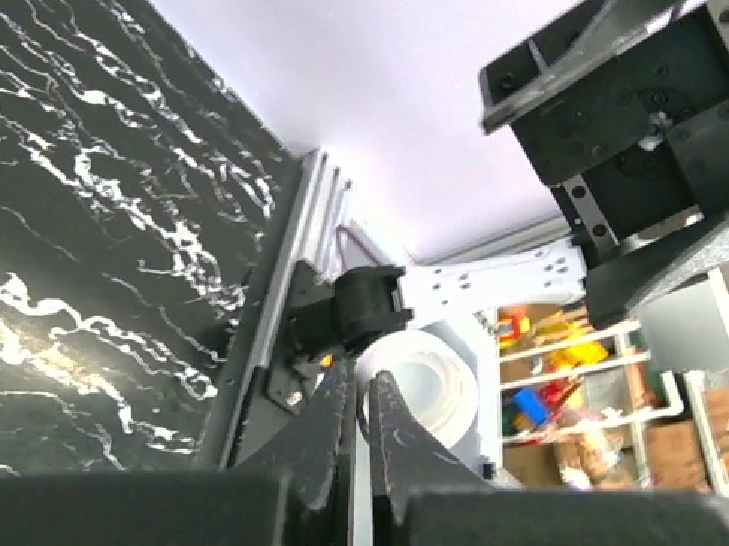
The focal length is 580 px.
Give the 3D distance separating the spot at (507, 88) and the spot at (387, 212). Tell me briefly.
It's about 28.9 inches.

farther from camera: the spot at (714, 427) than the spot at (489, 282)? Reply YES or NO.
YES

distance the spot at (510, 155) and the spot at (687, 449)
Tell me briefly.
approx 114.8 inches

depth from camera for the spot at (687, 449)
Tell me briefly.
120.9 inches from the camera.

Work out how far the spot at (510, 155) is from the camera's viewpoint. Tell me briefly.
Somewhere near 34.3 inches.

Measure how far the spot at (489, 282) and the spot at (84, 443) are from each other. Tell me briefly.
Close to 15.7 inches.

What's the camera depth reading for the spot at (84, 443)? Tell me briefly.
Maybe 17.3 inches.

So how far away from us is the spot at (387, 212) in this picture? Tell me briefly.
I'd estimate 38.3 inches.

